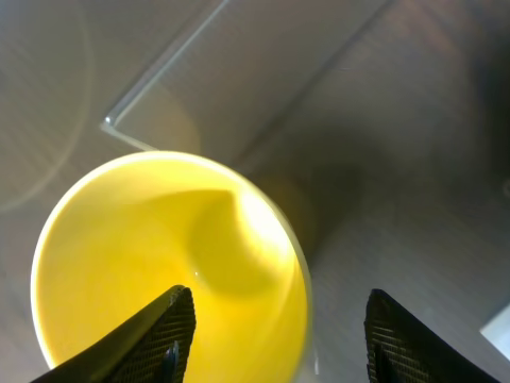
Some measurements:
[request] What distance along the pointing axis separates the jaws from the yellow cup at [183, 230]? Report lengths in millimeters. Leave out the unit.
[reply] 59
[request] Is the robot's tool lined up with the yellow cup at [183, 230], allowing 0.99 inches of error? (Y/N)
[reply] N
